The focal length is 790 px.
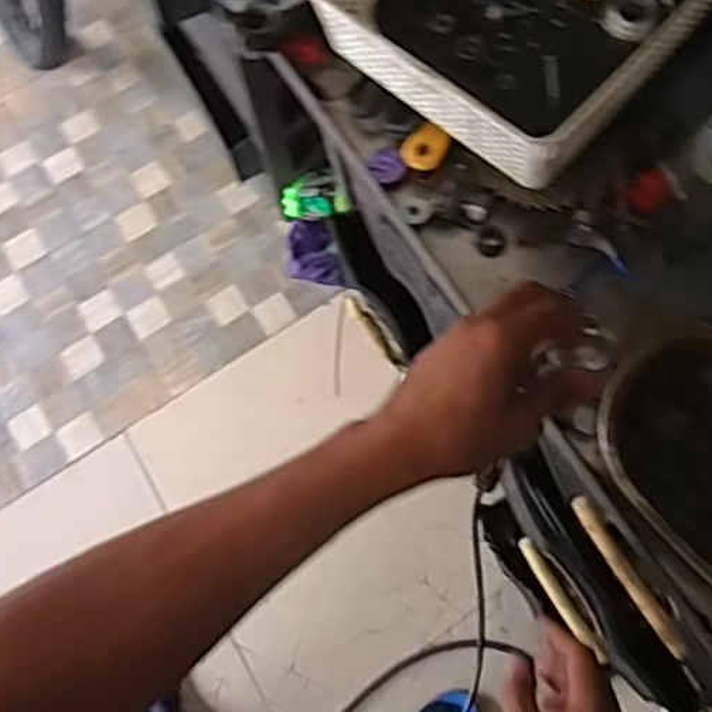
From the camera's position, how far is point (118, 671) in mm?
414

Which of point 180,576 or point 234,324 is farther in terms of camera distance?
point 234,324

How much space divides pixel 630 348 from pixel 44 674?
41.6 centimetres

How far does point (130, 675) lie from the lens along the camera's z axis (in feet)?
1.37

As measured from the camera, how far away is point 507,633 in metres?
1.30

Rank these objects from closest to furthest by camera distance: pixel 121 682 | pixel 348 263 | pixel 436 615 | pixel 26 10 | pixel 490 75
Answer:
pixel 121 682 → pixel 490 75 → pixel 348 263 → pixel 436 615 → pixel 26 10

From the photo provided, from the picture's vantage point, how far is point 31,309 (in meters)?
1.61

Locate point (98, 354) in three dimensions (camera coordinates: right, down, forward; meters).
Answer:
(-0.468, -0.012, 1.575)

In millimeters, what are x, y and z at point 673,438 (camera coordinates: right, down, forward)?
(231, 60, 565)

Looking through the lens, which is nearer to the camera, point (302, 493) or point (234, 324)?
point (302, 493)

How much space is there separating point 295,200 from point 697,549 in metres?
1.03

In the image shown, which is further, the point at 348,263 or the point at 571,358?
the point at 348,263

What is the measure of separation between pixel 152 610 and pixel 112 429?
1166 millimetres

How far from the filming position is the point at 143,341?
156.4 cm

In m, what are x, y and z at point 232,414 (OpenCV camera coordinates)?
(-0.214, 0.097, 1.513)

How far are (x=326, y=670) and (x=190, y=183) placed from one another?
36.82 inches

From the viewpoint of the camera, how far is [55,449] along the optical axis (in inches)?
60.40

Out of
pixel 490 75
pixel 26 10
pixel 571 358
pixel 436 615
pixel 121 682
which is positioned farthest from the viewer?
pixel 26 10

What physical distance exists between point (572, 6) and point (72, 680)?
0.58 metres

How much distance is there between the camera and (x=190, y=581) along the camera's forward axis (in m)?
0.42

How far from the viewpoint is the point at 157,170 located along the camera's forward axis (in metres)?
1.68

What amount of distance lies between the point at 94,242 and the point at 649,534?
53.01 inches

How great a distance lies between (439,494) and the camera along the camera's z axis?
4.476 feet
